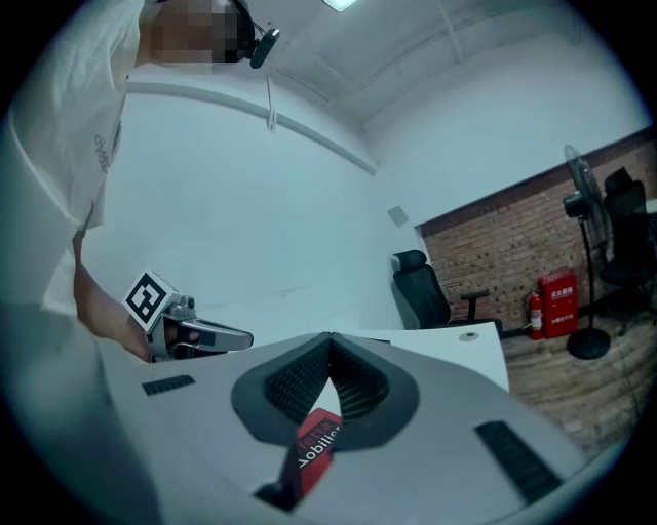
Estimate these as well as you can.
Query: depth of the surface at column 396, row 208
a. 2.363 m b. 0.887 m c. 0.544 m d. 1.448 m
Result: d. 1.448 m
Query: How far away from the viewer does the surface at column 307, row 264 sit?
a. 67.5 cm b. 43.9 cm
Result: a. 67.5 cm
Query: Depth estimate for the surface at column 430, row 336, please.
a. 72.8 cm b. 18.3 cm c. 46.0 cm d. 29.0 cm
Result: c. 46.0 cm
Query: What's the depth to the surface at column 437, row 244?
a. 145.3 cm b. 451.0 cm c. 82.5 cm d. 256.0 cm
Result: a. 145.3 cm
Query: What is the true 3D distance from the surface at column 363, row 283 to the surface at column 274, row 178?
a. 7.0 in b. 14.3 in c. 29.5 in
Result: c. 29.5 in
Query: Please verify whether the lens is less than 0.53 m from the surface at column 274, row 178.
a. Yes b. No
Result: b. No
